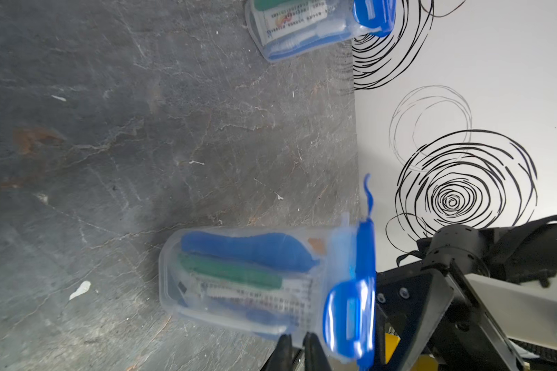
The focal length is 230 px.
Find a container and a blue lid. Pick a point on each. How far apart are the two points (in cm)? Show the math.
Container: pixel (291, 26), depth ≈ 24.3 cm
Blue lid: pixel (381, 13), depth ≈ 20.7 cm
Difference in the image plane ≈ 8.3 cm
Depth difference = 24.3 − 20.7 = 3.6 cm
Straight-line distance = √(difference in the image plane² + depth difference²) = √(8.3² + 3.6²) = 9.0 cm
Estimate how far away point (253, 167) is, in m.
0.274
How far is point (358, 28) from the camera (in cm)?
22.4
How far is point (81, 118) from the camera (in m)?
0.138
